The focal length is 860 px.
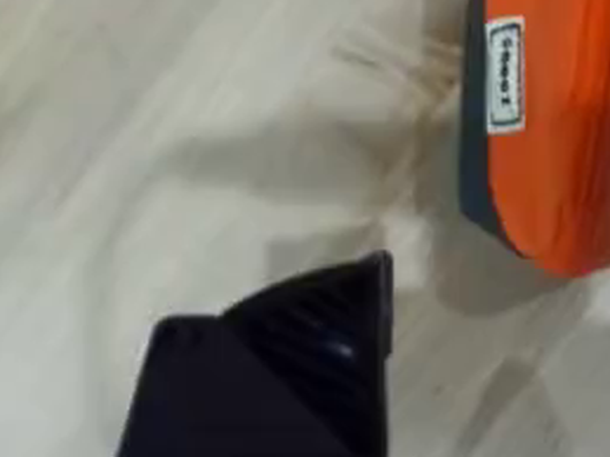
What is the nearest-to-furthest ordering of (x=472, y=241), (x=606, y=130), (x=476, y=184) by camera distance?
(x=606, y=130)
(x=476, y=184)
(x=472, y=241)

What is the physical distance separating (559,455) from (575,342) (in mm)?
43

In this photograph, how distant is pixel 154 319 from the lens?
1.096 ft

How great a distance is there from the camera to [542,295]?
0.32 metres

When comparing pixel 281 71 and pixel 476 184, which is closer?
pixel 476 184

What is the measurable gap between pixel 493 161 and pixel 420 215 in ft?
0.22

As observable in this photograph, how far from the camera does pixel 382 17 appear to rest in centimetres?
32.6

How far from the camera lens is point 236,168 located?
0.33m

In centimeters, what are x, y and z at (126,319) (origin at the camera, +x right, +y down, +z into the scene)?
(-6.7, 3.5, 33.5)

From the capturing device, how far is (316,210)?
328mm

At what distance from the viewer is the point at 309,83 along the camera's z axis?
329mm

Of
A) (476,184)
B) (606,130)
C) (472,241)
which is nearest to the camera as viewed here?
(606,130)

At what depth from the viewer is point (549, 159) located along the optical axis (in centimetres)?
23.8

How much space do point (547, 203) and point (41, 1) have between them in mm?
213

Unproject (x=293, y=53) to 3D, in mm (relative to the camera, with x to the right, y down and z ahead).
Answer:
(-4, -67, 329)

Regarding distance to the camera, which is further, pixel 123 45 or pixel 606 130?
pixel 123 45

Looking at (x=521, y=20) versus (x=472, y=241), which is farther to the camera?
(x=472, y=241)

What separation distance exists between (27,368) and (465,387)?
0.17 metres

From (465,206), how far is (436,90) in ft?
0.15

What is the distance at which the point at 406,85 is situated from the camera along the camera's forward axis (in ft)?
1.06

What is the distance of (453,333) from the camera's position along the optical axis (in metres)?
0.32

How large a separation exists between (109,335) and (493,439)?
151mm

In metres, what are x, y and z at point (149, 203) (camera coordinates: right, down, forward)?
(-0.059, -0.009, 0.335)
